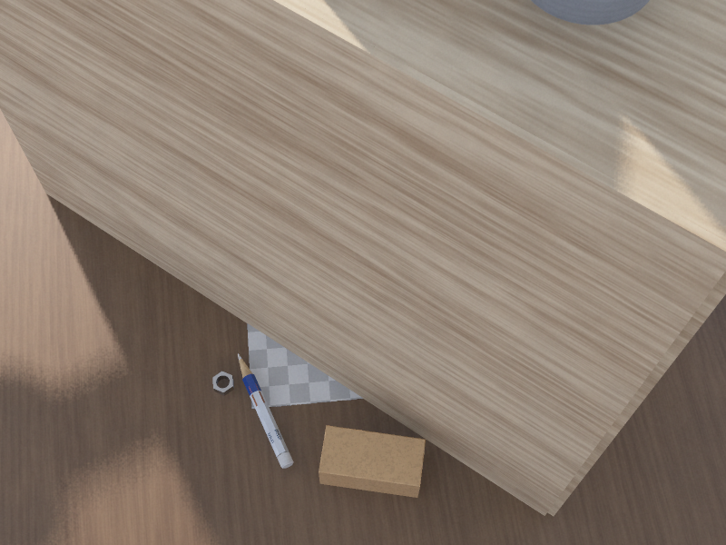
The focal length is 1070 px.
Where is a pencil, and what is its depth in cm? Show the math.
Location: (265, 416)
Edges: (238, 353), (288, 466)
Size in the image = √((288 - 238)² + (466 - 353)²) = 124 px
Actual size ≈ 10.4 cm
Distance from the camera = focal length · actual size / size in the image = 1070 · 10.4 / 124 = 89.7 cm
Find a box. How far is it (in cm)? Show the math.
Location: (371, 461)
Edges: (322, 454), (421, 468)
Size in the image = √((421 - 322)² + (468 - 454)²) = 100 px
Actual size ≈ 7.6 cm
Distance from the camera = focal length · actual size / size in the image = 1070 · 7.6 / 100 = 81.3 cm
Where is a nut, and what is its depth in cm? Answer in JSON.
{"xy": [220, 377], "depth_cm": 87.3}
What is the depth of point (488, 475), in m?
0.834
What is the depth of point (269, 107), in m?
0.548
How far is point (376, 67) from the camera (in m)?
0.457
